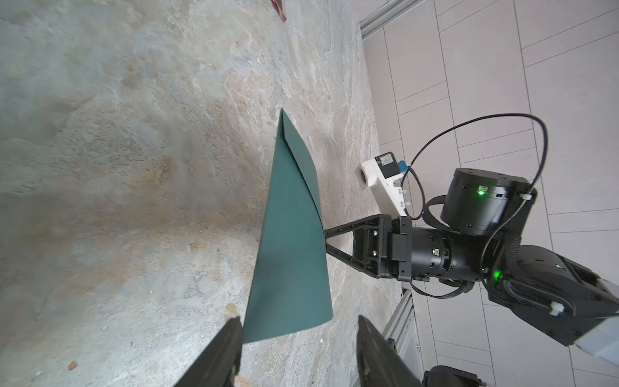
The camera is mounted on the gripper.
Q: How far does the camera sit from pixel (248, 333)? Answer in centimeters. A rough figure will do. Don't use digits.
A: Ten centimetres.
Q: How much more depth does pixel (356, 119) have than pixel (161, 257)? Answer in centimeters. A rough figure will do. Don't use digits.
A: Thirty-two centimetres.
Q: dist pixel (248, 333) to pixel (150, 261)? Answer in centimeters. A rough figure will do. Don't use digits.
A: Ten centimetres.
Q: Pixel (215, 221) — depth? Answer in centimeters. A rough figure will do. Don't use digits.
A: Nineteen centimetres.
